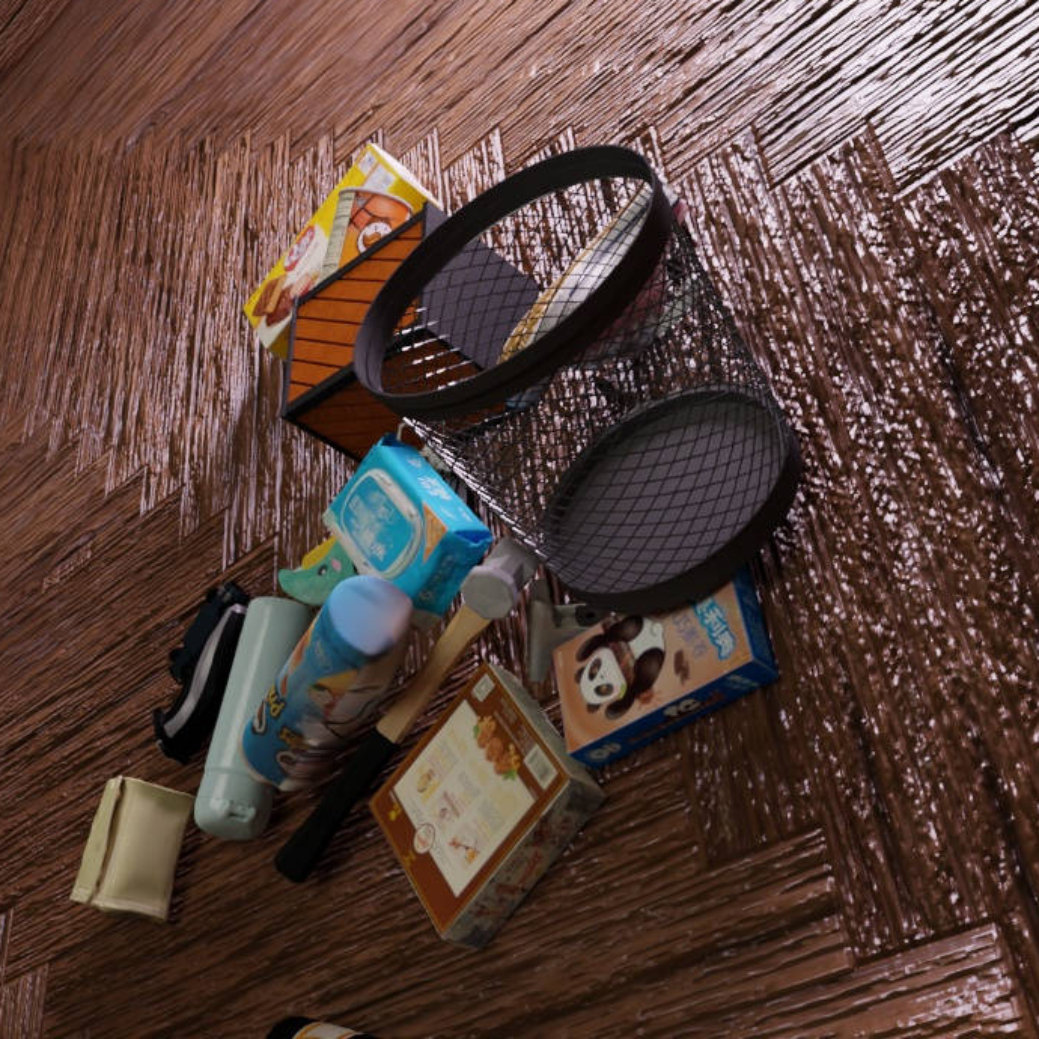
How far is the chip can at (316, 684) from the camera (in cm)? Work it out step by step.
Edge pixels: (393, 584), (269, 783)
True span across the view ≈ 18.2 cm
Span in pixels = √((393 - 269)² + (783 - 584)²) = 234 px
Focal length ≈ 1380 px
Distance = focal length × true span / span in pixels = 1380 × 18.2 / 234 = 107.3 cm
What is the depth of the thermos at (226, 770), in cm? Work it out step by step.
Edge pixels: (284, 597), (224, 839)
True span across the view ≈ 21.8 cm
Span in pixels = √((284 - 224)² + (839 - 597)²) = 249 px
Distance = focal length × true span / span in pixels = 1380 × 21.8 / 249 = 120.8 cm
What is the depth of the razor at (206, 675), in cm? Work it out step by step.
Edge pixels: (245, 609), (157, 743)
True span across the view ≈ 15.1 cm
Span in pixels = √((245 - 157)² + (743 - 609)²) = 160 px
Distance = focal length × true span / span in pixels = 1380 × 15.1 / 160 = 130.2 cm
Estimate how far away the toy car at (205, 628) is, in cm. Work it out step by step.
Edge pixels: (237, 583), (169, 673)
True span across the view ≈ 11.0 cm
Span in pixels = √((237 - 169)² + (673 - 583)²) = 113 px
Distance = focal length × true span / span in pixels = 1380 × 11.0 / 113 = 134.3 cm
